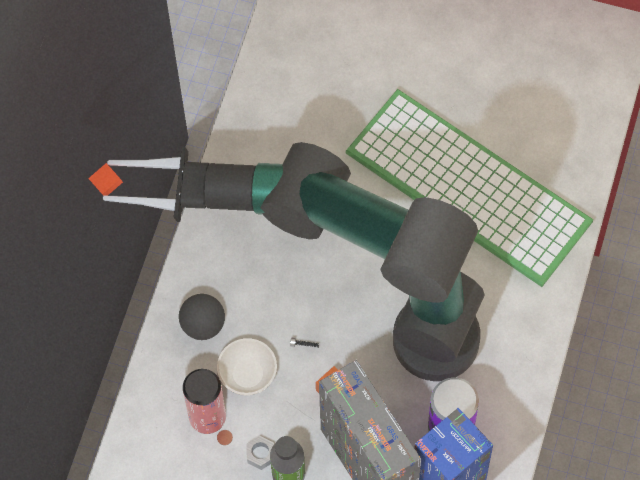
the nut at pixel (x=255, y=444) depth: 3.03 m
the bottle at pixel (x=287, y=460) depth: 2.93 m
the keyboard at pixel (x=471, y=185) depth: 3.19 m
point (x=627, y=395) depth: 4.07 m
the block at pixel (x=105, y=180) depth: 3.11 m
